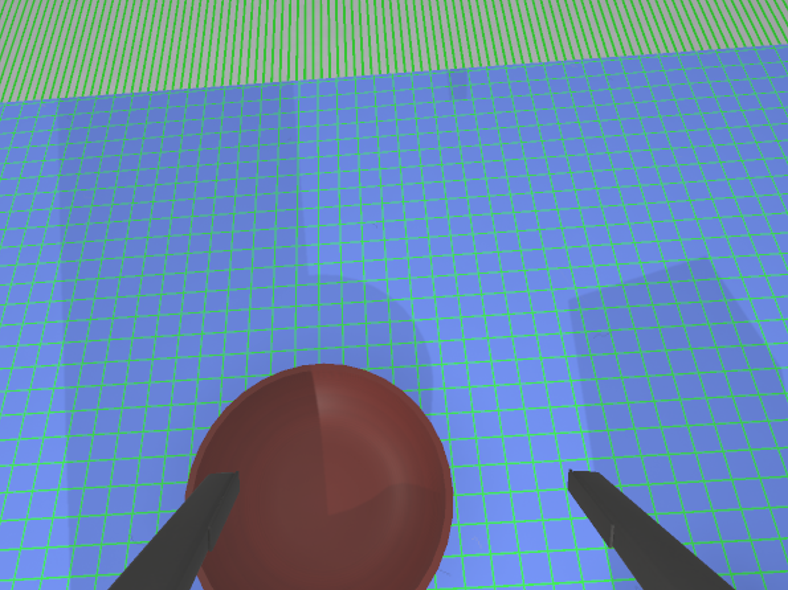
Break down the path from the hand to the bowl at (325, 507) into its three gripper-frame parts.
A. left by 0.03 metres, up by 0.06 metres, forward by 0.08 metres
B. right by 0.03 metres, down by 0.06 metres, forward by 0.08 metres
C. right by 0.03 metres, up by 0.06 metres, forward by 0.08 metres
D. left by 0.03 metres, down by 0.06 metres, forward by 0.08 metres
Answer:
D
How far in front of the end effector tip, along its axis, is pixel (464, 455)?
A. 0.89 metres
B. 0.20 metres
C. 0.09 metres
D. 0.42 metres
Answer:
C
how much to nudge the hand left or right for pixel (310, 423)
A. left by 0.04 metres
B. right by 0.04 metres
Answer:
A
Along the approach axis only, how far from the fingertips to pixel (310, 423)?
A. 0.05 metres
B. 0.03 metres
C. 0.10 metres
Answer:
C
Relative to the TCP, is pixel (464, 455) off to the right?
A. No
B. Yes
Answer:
B
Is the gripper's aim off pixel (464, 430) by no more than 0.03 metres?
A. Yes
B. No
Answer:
B
